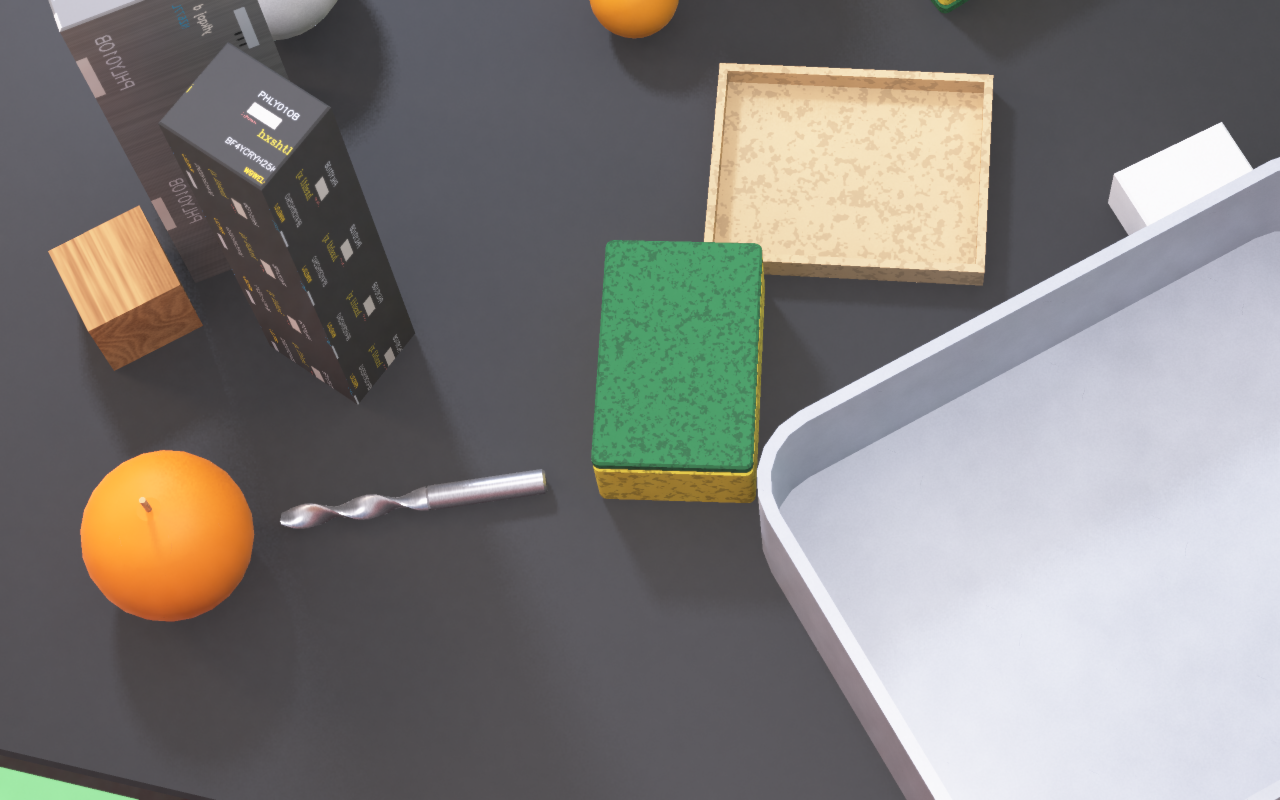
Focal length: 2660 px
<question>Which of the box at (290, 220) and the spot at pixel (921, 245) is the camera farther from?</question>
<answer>spot at pixel (921, 245)</answer>
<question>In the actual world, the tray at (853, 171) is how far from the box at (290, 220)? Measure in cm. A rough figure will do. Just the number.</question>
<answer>27</answer>
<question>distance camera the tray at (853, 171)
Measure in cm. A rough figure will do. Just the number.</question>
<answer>111</answer>
